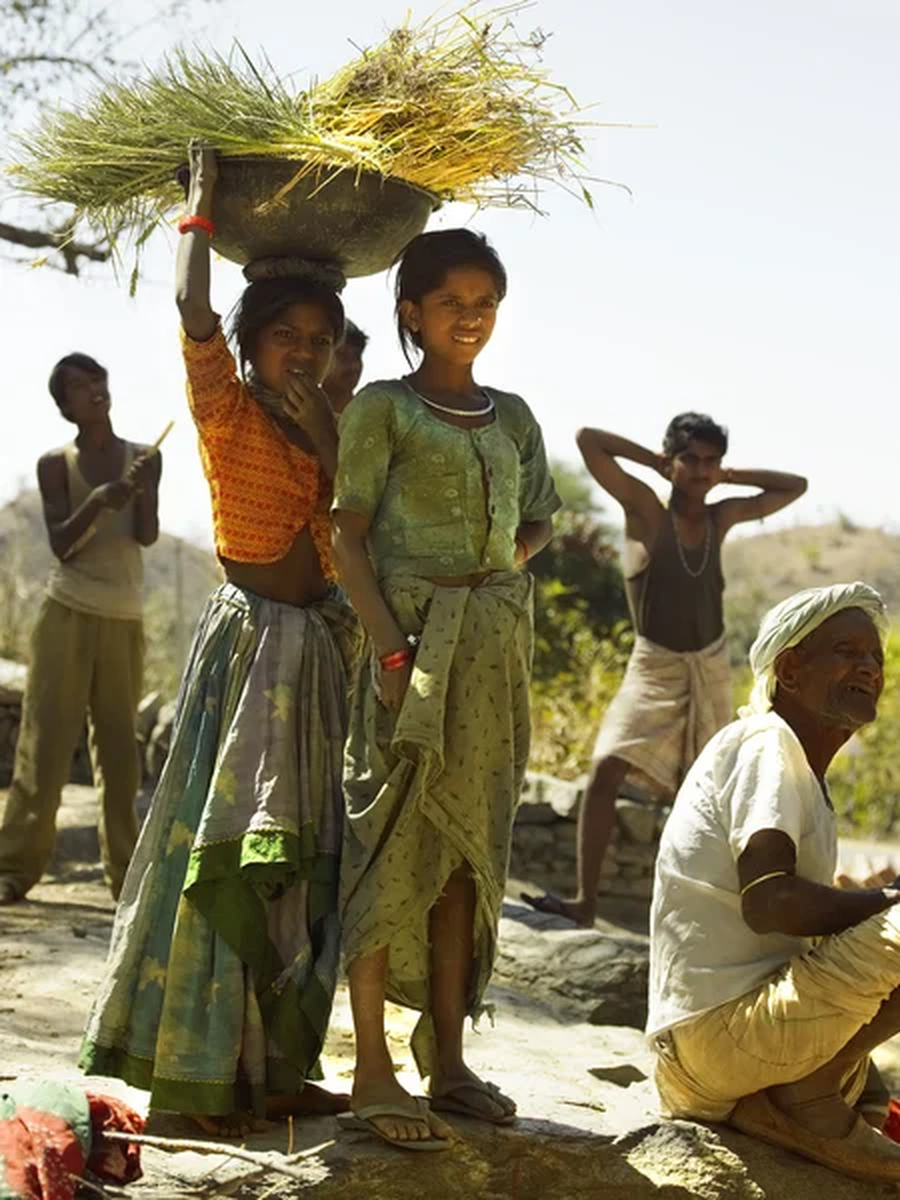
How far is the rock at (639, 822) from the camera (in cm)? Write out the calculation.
Edge pixels: (618, 826), (662, 826)
Physical size ≈ 23.2 cm
Size in the image = 662 - 618 = 44 px
Focal length ≈ 1720 px
Depth = focal length × physical size / size in the image = 1720 × 23.2 / 44 = 906.9 cm
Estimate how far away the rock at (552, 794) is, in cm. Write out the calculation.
Edge pixels: (522, 788), (579, 802)
Physical size ≈ 30.9 cm
Size in the image = √((579 - 522)² + (802 - 788)²) = 59 px
Depth = focal length × physical size / size in the image = 1720 × 30.9 / 59 = 900.8 cm
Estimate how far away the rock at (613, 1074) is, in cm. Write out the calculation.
Edge pixels: (594, 1078), (643, 1072)
Physical size ≈ 14.9 cm
Size in the image = √((643 - 594)² + (1078 - 1072)²) = 49 px
Depth = focal length × physical size / size in the image = 1720 × 14.9 / 49 = 523.0 cm
